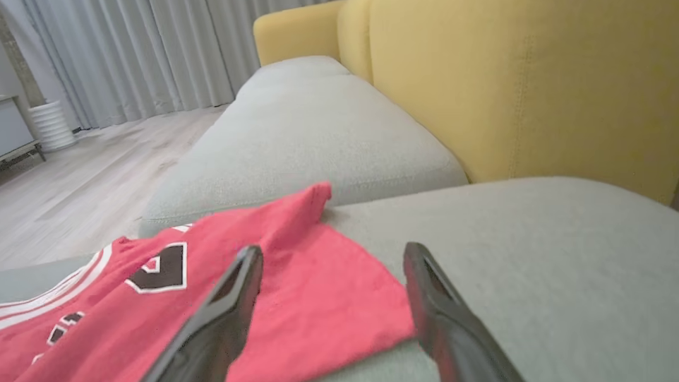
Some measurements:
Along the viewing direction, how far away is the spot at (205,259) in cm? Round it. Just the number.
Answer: 26
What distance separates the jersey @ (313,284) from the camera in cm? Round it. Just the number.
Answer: 25
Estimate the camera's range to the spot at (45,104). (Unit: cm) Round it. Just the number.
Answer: 274
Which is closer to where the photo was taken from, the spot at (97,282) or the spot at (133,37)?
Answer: spot at (97,282)
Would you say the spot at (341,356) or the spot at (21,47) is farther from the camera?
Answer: spot at (21,47)
